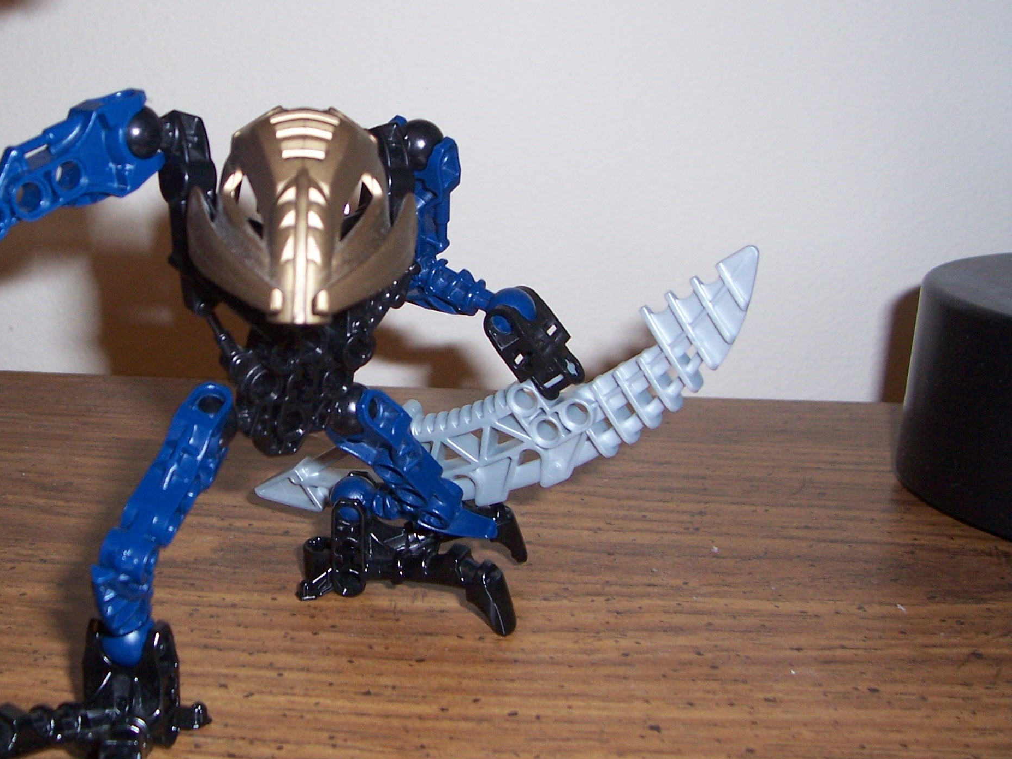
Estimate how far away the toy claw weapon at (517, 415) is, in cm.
29.5
